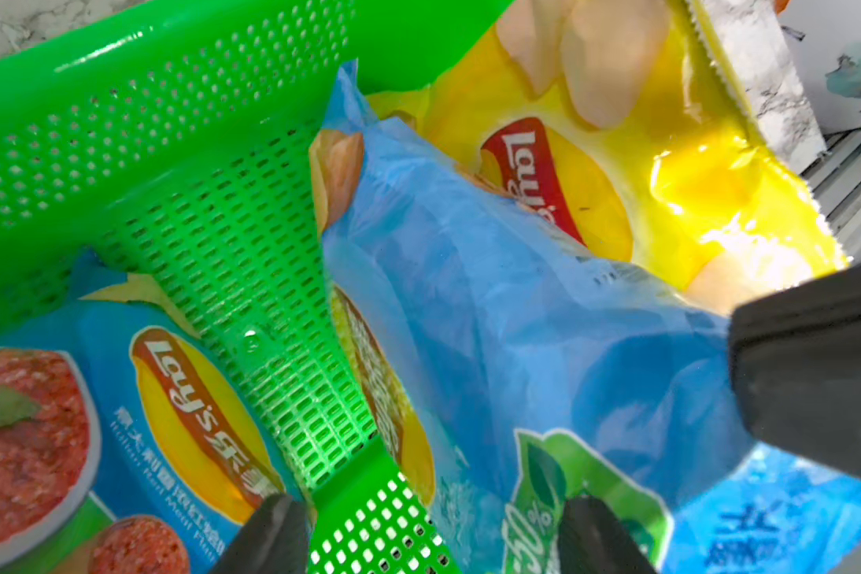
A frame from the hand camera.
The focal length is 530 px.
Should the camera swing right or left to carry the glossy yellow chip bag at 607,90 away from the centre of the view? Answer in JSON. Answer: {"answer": "left"}
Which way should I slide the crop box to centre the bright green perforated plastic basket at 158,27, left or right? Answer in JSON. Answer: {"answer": "left"}
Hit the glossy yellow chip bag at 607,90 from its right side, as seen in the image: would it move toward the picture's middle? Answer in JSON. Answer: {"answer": "yes"}
